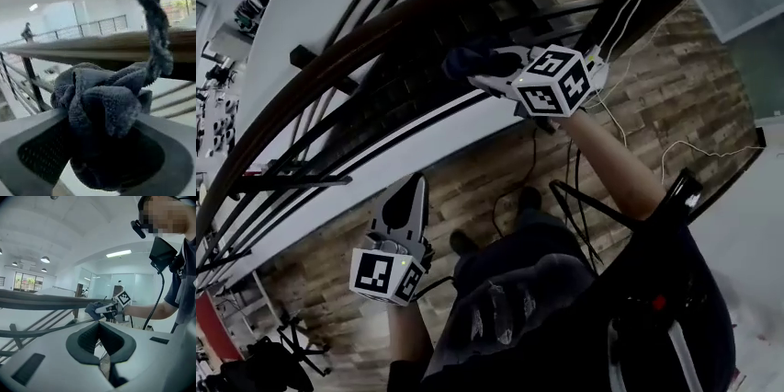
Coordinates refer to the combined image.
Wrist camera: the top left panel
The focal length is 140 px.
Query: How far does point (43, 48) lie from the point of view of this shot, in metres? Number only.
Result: 0.478
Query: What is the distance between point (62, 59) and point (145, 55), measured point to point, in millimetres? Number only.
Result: 272
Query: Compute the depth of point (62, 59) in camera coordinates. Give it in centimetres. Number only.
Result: 39.5
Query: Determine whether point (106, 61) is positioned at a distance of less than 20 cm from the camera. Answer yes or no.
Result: No.
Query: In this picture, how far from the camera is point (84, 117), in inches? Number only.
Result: 4.4
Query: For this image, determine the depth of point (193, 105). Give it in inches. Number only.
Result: 63.8
